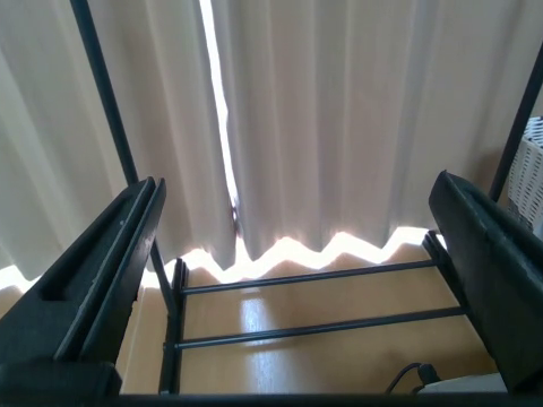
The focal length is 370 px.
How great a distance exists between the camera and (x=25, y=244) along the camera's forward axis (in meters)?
1.01

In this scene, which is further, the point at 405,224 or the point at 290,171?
the point at 405,224

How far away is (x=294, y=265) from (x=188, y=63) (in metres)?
0.61

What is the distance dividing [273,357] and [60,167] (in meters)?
0.66

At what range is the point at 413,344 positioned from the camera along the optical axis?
34.15 inches

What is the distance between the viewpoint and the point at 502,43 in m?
0.78

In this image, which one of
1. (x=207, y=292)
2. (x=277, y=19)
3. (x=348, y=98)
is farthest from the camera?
(x=207, y=292)

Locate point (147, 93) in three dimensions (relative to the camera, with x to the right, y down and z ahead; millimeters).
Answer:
(-268, -238, 796)

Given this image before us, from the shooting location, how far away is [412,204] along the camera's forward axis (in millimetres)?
1045

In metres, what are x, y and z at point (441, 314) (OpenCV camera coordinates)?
(0.419, 0.275, 0.919)

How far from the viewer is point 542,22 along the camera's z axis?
76.4 cm

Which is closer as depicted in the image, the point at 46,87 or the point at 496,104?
the point at 46,87

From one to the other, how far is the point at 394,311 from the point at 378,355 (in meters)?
0.13

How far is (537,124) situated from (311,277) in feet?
2.07

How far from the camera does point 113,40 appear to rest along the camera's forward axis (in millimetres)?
706

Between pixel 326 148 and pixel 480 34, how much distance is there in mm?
392

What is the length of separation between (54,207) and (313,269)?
70.5 cm

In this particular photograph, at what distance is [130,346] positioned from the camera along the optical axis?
904 mm

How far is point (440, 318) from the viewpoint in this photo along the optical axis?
0.92m

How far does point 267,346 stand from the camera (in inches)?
34.92

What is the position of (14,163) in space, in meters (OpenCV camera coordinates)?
(-0.612, -0.096, 0.871)

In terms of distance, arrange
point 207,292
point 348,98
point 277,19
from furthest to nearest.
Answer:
1. point 207,292
2. point 348,98
3. point 277,19
